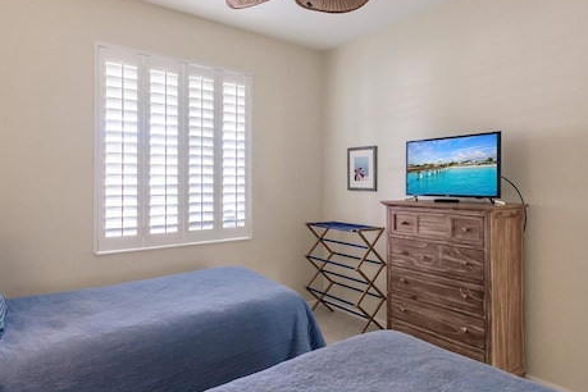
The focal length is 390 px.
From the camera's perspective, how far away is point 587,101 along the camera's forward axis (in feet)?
7.67

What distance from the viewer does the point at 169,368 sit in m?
2.13

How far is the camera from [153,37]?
3290mm

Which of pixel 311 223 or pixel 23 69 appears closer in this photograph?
pixel 23 69

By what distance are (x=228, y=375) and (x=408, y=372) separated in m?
1.21

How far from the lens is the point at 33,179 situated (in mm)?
2850

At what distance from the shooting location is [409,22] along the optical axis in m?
3.42

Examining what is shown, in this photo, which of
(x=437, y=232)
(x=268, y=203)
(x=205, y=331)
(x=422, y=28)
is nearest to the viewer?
(x=205, y=331)

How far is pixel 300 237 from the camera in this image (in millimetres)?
4296

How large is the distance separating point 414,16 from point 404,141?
1.11 m

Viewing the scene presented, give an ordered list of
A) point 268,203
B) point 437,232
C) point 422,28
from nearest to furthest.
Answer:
1. point 437,232
2. point 422,28
3. point 268,203

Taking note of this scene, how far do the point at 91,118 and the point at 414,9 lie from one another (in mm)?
2801

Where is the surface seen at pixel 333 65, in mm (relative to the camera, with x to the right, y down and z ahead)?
(454, -1473, 4305)

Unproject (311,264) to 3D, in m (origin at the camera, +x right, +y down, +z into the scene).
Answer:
(0.21, 0.76, 4.34)

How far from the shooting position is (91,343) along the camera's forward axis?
199cm

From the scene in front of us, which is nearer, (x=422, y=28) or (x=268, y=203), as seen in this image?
(x=422, y=28)

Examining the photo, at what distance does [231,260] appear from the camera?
3.81 meters

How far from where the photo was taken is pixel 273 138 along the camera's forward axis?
4.06 meters

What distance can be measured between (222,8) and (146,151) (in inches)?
54.8

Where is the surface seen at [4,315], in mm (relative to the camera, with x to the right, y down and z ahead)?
(-1567, 646, 2167)

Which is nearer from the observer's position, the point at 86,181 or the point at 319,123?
the point at 86,181

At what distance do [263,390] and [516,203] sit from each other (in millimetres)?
2229

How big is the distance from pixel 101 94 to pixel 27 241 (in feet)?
4.00
